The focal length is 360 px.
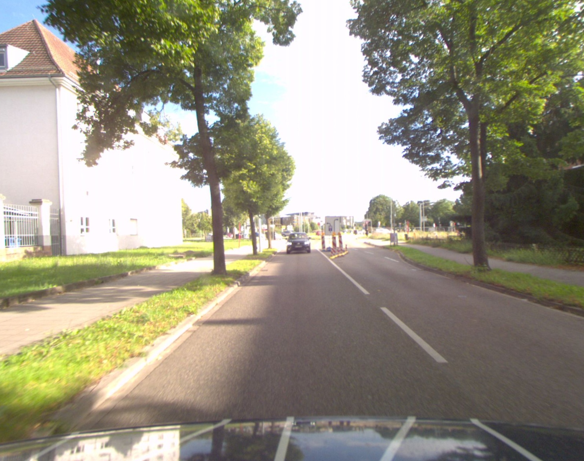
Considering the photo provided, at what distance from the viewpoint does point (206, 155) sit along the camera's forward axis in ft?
39.1

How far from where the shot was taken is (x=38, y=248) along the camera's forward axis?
20.6 meters

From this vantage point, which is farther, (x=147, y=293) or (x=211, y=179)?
(x=211, y=179)

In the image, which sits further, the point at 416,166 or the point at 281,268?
the point at 281,268

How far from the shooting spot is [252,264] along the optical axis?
699 inches

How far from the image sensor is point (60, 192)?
2316 centimetres

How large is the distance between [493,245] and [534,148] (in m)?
5.69

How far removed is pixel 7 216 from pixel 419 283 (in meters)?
23.5

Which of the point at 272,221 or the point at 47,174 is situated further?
the point at 272,221

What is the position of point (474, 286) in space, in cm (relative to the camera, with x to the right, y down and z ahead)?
(535, 164, 1053)

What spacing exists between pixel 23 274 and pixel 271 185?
14.2 metres

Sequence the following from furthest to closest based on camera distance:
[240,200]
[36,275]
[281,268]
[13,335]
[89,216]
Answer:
[89,216] > [240,200] > [281,268] > [36,275] > [13,335]

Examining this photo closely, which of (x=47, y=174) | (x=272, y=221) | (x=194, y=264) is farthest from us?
(x=272, y=221)

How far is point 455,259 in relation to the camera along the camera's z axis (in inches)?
782

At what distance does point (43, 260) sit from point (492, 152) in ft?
71.3

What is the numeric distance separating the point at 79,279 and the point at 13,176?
661 inches

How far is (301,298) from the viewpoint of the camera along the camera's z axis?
9.01 m

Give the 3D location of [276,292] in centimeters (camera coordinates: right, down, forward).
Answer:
(-44, 177, 1028)

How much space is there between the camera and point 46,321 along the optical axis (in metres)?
6.84

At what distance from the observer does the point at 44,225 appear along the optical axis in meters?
21.3

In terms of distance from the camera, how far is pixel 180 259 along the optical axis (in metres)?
19.8

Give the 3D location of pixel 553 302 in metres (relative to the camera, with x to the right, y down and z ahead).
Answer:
(5.61, 1.55, 7.67)

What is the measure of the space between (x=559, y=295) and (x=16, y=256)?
23510 millimetres
